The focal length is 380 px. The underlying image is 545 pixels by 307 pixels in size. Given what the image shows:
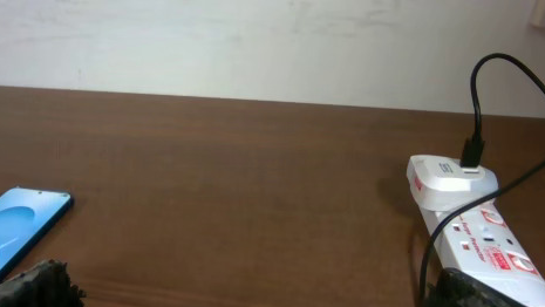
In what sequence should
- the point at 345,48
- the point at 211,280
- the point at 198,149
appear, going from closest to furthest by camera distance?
the point at 211,280 → the point at 198,149 → the point at 345,48

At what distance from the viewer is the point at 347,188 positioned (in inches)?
16.88

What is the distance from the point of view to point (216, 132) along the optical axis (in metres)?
0.53

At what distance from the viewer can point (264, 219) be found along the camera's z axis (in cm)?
37.6

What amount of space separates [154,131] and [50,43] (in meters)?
0.26

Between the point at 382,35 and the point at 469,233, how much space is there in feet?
1.11

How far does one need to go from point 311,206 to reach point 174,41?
356 mm

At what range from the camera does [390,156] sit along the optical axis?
0.49 m

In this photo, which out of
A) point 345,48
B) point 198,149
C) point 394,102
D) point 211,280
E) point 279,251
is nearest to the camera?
point 211,280

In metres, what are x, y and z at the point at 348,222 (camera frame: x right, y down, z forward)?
(0.074, 0.067, 0.379)

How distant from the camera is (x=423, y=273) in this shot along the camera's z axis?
32.6cm

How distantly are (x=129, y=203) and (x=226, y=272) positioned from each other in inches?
5.43

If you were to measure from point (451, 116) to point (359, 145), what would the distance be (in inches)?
7.89

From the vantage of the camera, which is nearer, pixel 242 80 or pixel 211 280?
pixel 211 280

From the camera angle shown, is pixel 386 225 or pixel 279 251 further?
pixel 386 225

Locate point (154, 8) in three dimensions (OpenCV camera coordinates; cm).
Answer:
(-18.0, -21.9, 56.2)

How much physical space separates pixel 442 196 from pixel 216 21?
1.319 ft

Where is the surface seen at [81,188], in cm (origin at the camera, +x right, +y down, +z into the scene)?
(-20.7, 3.7, 40.3)

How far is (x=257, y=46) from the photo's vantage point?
58.4 cm

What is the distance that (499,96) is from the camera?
23.93 inches

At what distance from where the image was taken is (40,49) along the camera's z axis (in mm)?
601

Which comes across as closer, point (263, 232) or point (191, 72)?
point (263, 232)

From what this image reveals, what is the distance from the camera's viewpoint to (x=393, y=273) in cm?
32.6
